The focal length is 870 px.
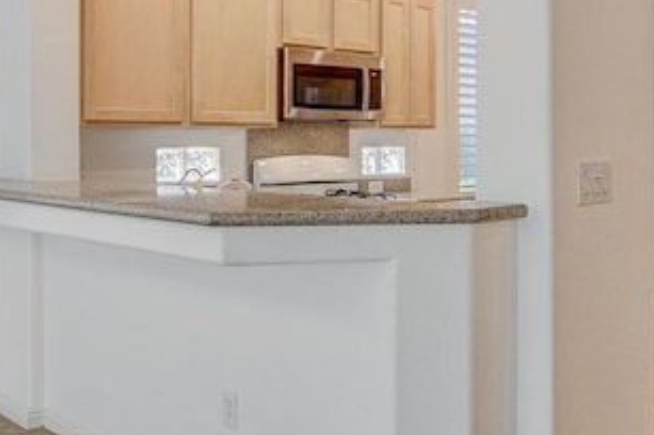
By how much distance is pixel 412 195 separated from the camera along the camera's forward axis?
5.77 meters

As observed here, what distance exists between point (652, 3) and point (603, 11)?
27 centimetres

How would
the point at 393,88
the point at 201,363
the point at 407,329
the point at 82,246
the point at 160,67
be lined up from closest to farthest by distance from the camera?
the point at 407,329, the point at 201,363, the point at 82,246, the point at 160,67, the point at 393,88

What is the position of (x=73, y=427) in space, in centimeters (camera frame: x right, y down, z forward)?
(-98, 81, 371)

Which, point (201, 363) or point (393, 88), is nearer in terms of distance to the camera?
point (201, 363)

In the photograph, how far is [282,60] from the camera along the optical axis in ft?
16.4

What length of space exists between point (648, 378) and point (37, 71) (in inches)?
108

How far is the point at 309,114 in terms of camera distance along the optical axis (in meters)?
5.07

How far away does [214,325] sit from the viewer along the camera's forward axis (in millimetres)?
2842

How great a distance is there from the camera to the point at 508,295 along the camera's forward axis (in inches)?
87.8

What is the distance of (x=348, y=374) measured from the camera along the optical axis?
7.74 ft

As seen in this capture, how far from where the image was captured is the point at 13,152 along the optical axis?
3923 millimetres

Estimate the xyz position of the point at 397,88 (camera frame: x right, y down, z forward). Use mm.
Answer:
(460, -844, 5673)

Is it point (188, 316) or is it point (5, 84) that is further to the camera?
point (5, 84)

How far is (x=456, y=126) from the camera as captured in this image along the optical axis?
6.21 m

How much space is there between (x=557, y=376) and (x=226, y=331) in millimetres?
1056

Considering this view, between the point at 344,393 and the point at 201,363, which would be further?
the point at 201,363

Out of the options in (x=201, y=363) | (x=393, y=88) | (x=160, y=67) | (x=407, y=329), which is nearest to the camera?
(x=407, y=329)

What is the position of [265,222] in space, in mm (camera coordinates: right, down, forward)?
(-140, 10, 2108)

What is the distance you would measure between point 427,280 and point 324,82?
3147mm

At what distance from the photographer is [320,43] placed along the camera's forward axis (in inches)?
205

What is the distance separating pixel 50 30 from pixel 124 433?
66.8 inches

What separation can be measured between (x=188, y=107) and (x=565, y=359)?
2.92 m
